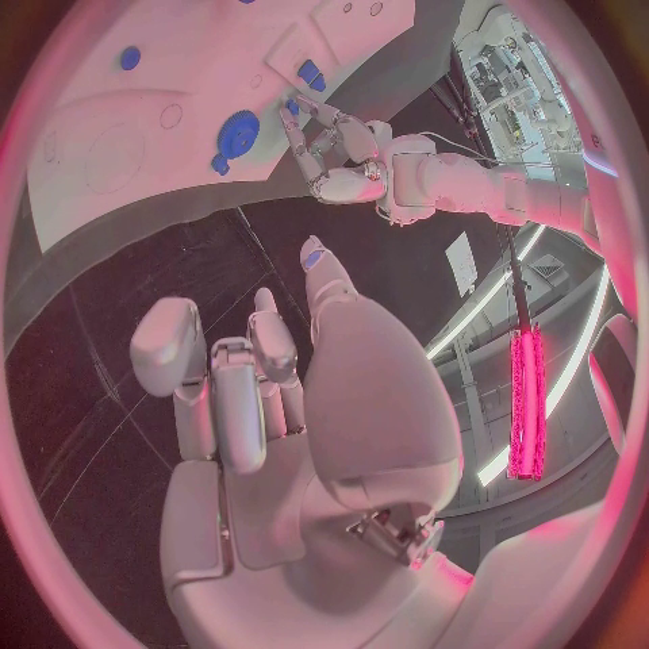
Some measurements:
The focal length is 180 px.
Query: Is the spot at pixel (392, 248) nearer the camera than the spot at pixel (208, 248), or is it the reverse?
Result: the spot at pixel (208, 248)
Query: Is the spot at pixel (473, 414) nearer the camera than the spot at pixel (258, 239), or is it the reverse?
Result: the spot at pixel (258, 239)
Query: Is the spot at pixel (202, 256) nearer the camera than the spot at pixel (404, 238), or is it the reverse?
Result: the spot at pixel (202, 256)
Query: Give an estimate of the distance between the spot at pixel (404, 238) and the spot at pixel (208, 248). No need to be exact.
Result: 97 centimeters
Query: distance from camera to the spot at pixel (294, 288)? No need to be exact.
Result: 95 centimeters
Query: Please compute the straight-line distance between the spot at pixel (473, 414) and the spot at pixel (258, 239). No need to be exact.
Result: 229 centimeters
Query: need distance the spot at pixel (294, 288) to the spot at pixel (202, 256)
No need to be exact.
Result: 47 centimeters
